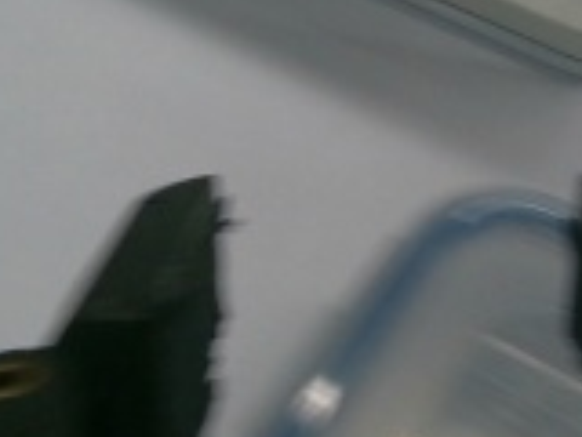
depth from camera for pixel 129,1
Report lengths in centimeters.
23.8cm
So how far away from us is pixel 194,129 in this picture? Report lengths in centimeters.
21.1cm
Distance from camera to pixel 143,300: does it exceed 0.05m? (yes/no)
Yes
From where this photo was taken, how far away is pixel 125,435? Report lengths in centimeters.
7.2cm
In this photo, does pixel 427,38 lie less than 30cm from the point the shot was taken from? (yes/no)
Yes
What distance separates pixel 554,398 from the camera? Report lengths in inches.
6.6in
